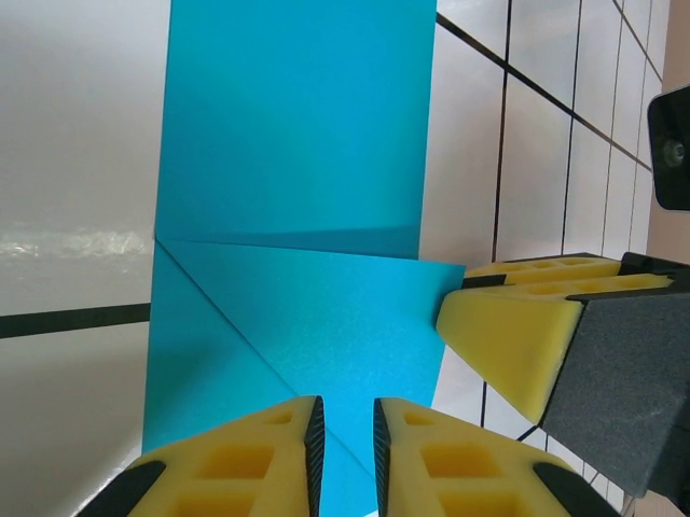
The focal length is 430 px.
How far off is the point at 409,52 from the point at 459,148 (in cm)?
4.6

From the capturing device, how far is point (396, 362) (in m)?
0.144

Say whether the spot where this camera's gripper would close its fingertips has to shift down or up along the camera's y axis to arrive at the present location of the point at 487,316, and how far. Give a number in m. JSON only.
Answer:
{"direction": "up", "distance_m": 0.018}

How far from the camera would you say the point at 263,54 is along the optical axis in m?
0.106

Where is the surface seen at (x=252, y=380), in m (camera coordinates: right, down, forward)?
(-0.024, 0.032, 0.112)

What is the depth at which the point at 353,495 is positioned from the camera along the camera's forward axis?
14.5cm

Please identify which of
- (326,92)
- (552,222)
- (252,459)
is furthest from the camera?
(552,222)

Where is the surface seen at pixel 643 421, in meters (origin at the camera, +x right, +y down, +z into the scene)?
(0.079, 0.042, 0.111)

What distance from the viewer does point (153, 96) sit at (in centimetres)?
8.8

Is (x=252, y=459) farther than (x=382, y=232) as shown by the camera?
No

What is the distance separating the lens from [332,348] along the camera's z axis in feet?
0.419

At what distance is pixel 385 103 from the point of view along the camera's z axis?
5.53 inches

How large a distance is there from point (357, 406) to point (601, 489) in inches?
16.84

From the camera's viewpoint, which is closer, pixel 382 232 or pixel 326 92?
pixel 326 92

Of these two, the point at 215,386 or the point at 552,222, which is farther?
the point at 552,222

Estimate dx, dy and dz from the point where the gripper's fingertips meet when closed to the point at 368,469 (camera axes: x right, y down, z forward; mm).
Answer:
(7, 38, 54)

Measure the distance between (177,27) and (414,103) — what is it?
8.7cm

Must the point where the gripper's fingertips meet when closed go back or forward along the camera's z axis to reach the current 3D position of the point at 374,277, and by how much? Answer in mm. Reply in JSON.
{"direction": "forward", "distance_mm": 38}

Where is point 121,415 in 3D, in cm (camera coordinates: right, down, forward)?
(-4.7, 3.3, 8.9)

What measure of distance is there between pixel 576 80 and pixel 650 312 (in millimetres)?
223

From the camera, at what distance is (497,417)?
8.89 inches

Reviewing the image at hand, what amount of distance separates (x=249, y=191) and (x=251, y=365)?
0.148 ft

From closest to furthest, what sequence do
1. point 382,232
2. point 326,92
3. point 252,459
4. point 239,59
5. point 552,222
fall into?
point 252,459
point 239,59
point 326,92
point 382,232
point 552,222

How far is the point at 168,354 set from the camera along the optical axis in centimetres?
9.5

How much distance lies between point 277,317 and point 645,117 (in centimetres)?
48.2

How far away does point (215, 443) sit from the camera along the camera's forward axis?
71 mm

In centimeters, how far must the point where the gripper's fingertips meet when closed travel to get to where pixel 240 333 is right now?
3.4
